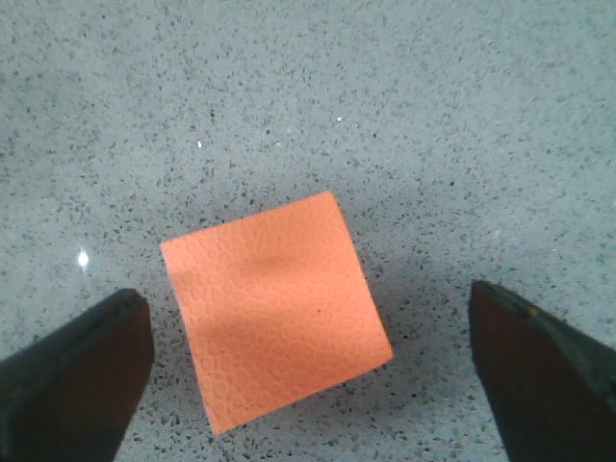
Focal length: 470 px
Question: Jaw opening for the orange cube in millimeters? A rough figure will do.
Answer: 57

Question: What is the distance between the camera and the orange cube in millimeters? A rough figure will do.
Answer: 144

